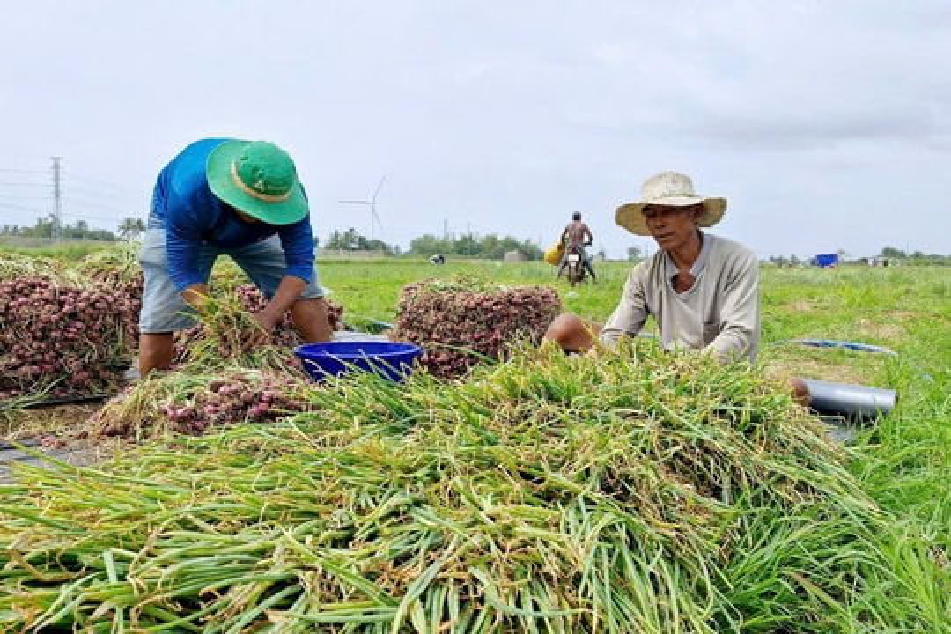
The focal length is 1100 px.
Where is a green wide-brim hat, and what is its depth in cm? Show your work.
Pixel: (258, 180)
Edges: (212, 152), (309, 212)
Size in the image = √((309 - 212)² + (212 - 152)²) = 114 px
Real size ≈ 40.5 cm
Depth = focal length · real size / size in the image = 1100 · 40.5 / 114 = 390.8 cm
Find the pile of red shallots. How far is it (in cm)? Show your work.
Pixel: (201, 402)
Edges: (92, 418), (310, 386)
Size in the image = √((310 - 92)² + (418 - 386)²) = 220 px
Real size ≈ 71.8 cm
Depth = focal length · real size / size in the image = 1100 · 71.8 / 220 = 359.0 cm
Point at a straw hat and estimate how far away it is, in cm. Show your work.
Pixel: (668, 198)
Edges: (615, 212), (722, 198)
Size in the image = √((722 - 615)² + (212 - 198)²) = 108 px
Real size ≈ 36.7 cm
Depth = focal length · real size / size in the image = 1100 · 36.7 / 108 = 373.8 cm
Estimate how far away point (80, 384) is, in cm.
457.0
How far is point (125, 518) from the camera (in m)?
2.38
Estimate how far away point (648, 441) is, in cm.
273.1
